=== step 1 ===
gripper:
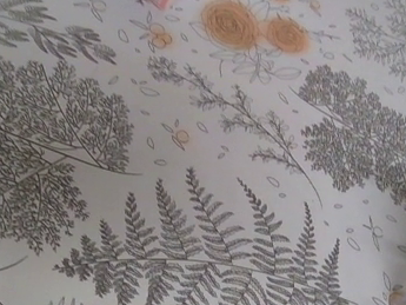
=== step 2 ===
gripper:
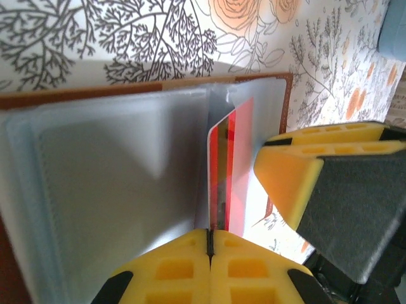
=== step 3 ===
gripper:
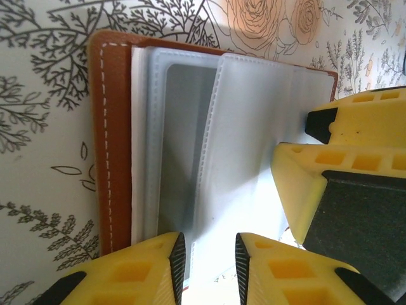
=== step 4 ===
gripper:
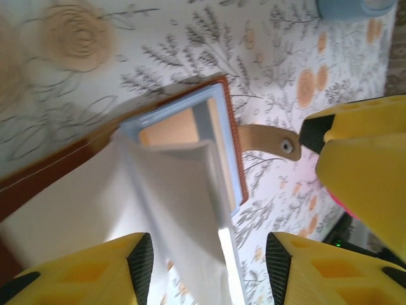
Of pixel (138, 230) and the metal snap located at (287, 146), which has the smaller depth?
pixel (138, 230)
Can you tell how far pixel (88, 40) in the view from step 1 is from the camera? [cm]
26.4 centimetres
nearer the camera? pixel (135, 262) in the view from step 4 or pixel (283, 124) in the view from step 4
pixel (135, 262) in the view from step 4
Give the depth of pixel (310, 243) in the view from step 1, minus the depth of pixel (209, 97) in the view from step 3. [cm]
17.8 centimetres
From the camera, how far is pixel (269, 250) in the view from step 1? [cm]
25.1 centimetres
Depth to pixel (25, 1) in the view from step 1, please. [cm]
25.9 centimetres
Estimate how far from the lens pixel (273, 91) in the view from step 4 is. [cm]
21.4 centimetres
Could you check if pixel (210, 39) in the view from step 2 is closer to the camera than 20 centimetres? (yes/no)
yes
